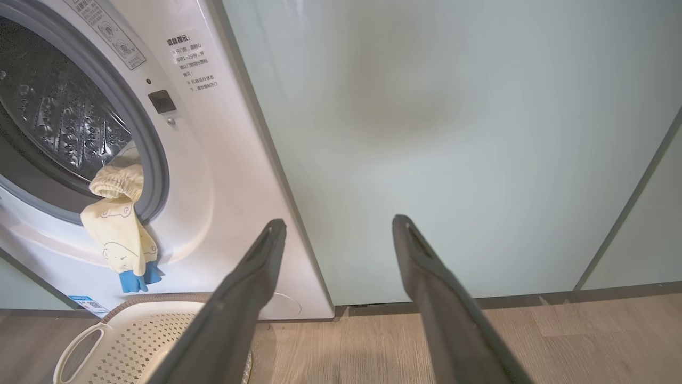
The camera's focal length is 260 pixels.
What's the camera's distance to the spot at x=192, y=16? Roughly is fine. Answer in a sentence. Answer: I'd estimate 0.21 m.
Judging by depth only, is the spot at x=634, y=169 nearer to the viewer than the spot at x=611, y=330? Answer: Yes.
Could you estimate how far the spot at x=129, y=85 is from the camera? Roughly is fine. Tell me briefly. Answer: 0.27 m or so.
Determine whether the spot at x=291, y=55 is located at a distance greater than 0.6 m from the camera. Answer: No.
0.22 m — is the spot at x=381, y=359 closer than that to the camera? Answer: No.
